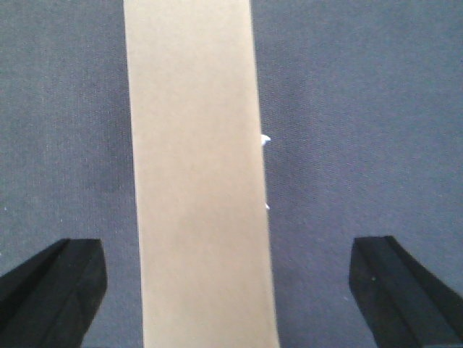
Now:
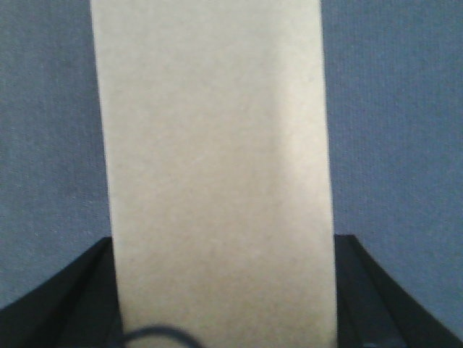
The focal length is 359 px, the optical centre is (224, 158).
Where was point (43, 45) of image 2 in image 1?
[74, 72]
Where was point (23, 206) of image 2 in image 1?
[52, 197]
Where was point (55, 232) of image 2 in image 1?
[76, 218]
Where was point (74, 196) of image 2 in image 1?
[92, 188]
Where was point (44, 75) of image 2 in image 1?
[74, 94]
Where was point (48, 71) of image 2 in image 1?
[77, 91]
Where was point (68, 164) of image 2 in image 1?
[89, 163]
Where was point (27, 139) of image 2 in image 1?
[58, 143]
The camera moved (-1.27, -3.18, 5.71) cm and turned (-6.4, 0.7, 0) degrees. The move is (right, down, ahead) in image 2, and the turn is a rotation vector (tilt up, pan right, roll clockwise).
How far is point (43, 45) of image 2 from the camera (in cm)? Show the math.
Same point in image 1: (74, 72)
Lens distortion: small
With the camera's turn undone = (74, 72) rotated by (6.4, -0.7, 0) degrees = (64, 28)
Parallax in x = 64 - 43 = 21 px
Pixels from centre = 64 - 224 = -160 px
Depth = (focal length * move right - pixels from centre * move ahead) / parallax = (359 * (-1.27) - (-160) * 5.71) / 21 = (-455.93 - (-913.6)) / 21 = 457.67 / 21 = 21.8 cm
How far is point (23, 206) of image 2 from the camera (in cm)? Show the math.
Same point in image 1: (52, 197)
Lens distortion: small
With the camera's turn undone = (52, 197) rotated by (6.4, -0.7, 0) degrees = (48, 157)
Parallax in y = 157 - 206 = -49 px
Pixels from centre = 157 - 158 = -1 px
Depth = (focal length * move down - pixels from centre * move ahead) / parallax = (359 * (-3.18) - (-1) * 5.71) / (-49) = (-1141.62 - (-5.71)) / (-49) = -1135.91 / (-49) = 23.2 cm
